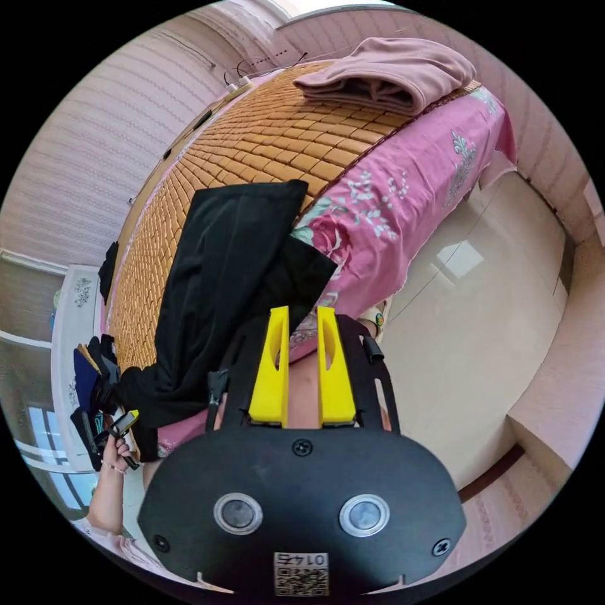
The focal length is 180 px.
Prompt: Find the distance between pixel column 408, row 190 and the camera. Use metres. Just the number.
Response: 0.141

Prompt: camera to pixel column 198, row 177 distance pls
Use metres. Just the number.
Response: 0.310

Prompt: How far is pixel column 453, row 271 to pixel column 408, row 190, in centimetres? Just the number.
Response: 56.8

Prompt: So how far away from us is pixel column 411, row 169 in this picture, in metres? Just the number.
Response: 0.132

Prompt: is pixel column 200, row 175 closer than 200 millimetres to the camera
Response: no

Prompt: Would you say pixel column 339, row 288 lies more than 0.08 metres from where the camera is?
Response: yes

